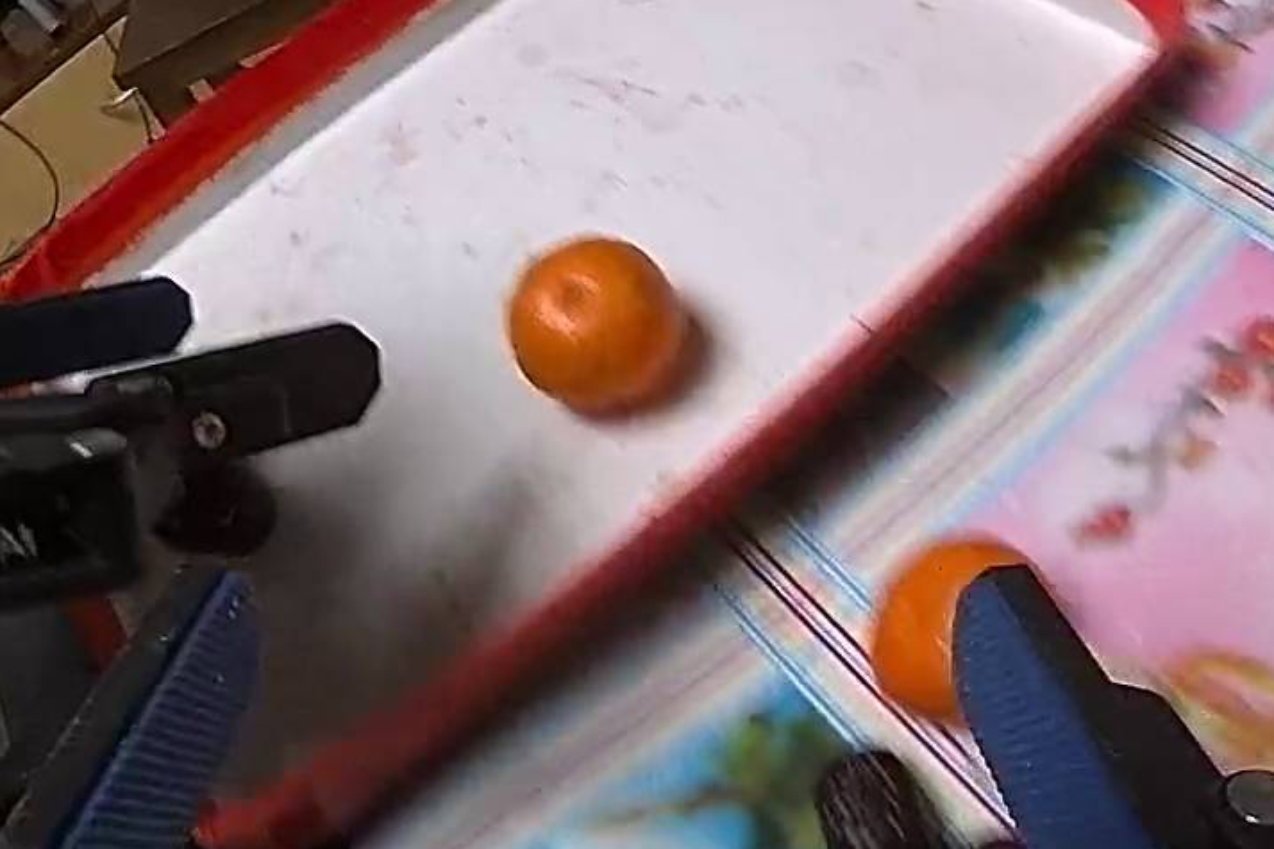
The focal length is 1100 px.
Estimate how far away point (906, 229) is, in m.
0.254
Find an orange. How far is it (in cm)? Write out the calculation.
Pixel: (599, 322)
Endpoints: (528, 384), (669, 280)
Span in the image = sqrt((669 - 528)^2 + (384 - 280)^2) = 175 px
Real span ≈ 3.7 cm
Depth = focal length * real span / span in the image = 1100 * 3.7 / 175 = 23.3 cm
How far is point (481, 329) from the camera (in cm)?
27.0
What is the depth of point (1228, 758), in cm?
16.2
